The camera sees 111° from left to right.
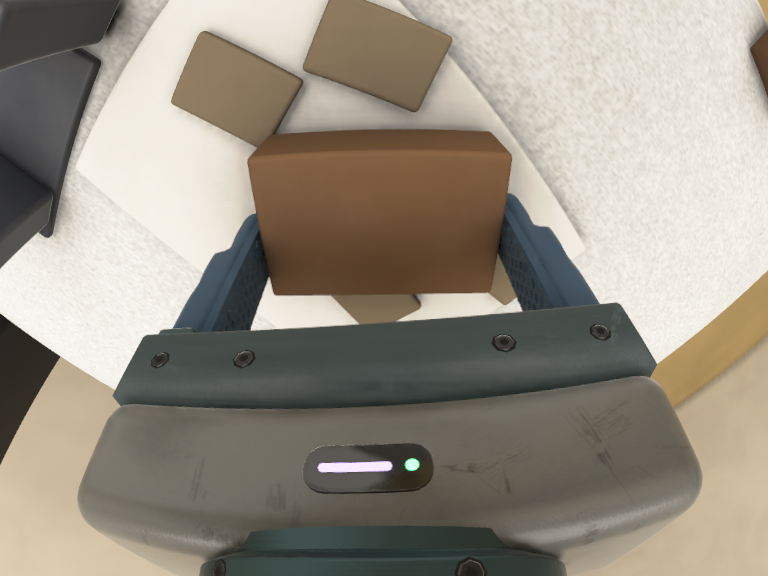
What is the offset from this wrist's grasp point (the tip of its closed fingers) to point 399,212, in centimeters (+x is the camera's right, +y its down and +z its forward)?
(0.7, 0.1, -2.6)

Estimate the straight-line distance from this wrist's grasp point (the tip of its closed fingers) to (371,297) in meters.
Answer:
0.048

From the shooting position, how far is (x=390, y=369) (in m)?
0.069

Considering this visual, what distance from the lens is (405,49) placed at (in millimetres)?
126

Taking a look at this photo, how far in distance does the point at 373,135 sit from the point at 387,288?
0.194ft

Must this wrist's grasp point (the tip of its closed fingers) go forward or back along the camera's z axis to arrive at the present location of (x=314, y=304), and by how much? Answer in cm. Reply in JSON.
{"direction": "forward", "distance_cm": 4.6}

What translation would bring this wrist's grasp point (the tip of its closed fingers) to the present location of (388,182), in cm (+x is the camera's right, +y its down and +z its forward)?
(0.3, -0.8, -3.3)

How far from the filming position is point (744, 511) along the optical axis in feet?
3.584

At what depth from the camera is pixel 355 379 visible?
6.8cm

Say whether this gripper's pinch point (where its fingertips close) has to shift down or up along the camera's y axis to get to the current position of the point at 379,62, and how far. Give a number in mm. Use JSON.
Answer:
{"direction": "up", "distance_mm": 56}

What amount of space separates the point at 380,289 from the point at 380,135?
5.9 centimetres

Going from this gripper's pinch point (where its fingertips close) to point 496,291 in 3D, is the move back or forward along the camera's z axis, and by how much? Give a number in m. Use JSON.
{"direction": "forward", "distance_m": 0.034}

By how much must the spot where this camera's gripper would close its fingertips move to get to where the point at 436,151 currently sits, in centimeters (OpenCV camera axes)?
(1.8, -1.7, -3.9)

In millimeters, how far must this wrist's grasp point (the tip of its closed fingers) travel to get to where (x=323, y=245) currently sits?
30

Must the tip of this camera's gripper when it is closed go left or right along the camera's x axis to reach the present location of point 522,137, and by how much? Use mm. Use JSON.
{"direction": "right", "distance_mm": 63}

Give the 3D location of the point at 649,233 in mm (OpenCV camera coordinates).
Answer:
(151, -31, 188)

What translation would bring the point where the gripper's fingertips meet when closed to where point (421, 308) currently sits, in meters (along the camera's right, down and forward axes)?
(0.021, 0.038, 0.048)

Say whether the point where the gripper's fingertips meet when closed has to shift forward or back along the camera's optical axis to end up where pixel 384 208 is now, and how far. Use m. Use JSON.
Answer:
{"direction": "back", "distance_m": 0.027}

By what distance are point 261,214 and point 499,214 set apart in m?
0.085

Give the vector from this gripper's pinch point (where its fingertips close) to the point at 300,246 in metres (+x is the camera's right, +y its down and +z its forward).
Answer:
(-0.030, 0.012, -0.018)
